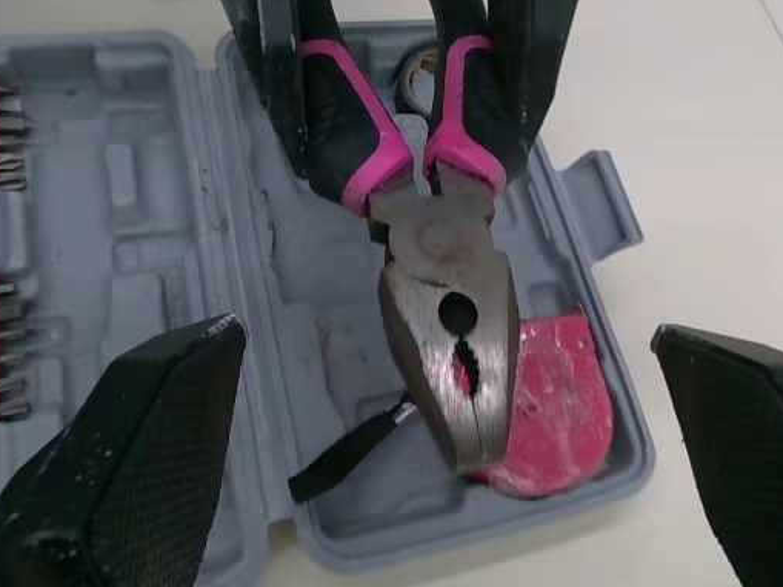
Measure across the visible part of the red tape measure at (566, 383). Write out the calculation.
Actual span ≈ 6.5 cm
Edges: (529, 498), (587, 321)
Span in the image = √((587 − 529)² + (498 − 321)²) = 186 px
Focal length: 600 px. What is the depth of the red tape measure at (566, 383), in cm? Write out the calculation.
Depth = focal length × actual span / span in the image = 600 × 6.5 / 186 = 21.0 cm
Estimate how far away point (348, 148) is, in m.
0.122
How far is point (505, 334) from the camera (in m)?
0.112
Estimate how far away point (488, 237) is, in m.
0.120
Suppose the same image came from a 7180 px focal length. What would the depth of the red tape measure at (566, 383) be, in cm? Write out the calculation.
Depth = focal length × actual span / span in the image = 7180 × 6.5 / 186 = 250.9 cm
